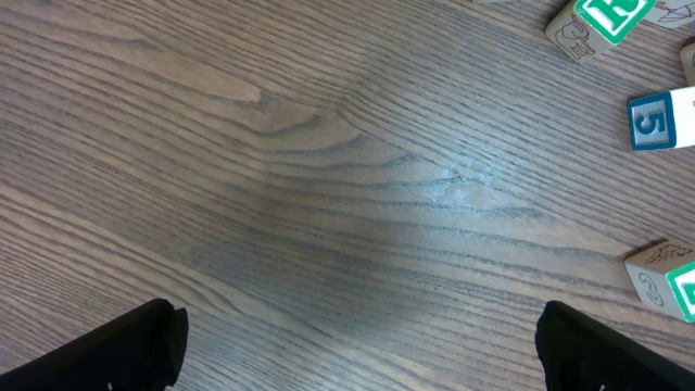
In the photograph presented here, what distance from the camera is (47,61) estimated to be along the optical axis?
0.224 m

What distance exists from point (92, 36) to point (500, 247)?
28.8 centimetres

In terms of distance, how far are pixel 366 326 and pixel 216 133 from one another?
0.506 feet

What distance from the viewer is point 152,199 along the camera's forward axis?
22.5cm

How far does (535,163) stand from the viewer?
212mm

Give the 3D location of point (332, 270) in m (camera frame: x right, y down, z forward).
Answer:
(-0.010, 0.047, 0.222)

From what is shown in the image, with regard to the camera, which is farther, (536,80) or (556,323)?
(536,80)

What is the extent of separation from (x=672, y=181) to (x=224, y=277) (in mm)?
281

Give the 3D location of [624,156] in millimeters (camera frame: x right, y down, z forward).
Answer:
(166, -24, 210)

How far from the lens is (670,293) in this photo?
0.610 ft

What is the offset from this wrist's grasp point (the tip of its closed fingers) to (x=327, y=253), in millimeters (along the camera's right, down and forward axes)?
(-13, 2, 126)

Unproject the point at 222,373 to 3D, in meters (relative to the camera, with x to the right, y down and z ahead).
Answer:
(-0.083, 0.116, 0.229)

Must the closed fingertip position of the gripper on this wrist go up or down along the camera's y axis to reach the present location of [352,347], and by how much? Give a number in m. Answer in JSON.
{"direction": "down", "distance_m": 0.062}

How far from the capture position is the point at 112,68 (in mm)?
222

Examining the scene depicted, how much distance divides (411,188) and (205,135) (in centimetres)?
13.3

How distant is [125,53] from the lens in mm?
221

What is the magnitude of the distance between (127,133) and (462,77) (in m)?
0.213

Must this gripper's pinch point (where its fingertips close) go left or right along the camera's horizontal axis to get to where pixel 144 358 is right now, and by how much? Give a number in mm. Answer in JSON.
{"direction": "left", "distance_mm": 49}

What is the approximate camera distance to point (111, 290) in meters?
0.230

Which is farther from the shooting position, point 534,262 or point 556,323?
point 534,262

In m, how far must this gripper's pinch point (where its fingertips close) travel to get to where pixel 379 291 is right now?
0.130

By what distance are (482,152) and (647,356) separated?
161 mm

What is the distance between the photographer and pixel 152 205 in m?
0.226

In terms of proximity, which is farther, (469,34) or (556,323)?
(469,34)

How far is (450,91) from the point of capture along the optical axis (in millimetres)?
213
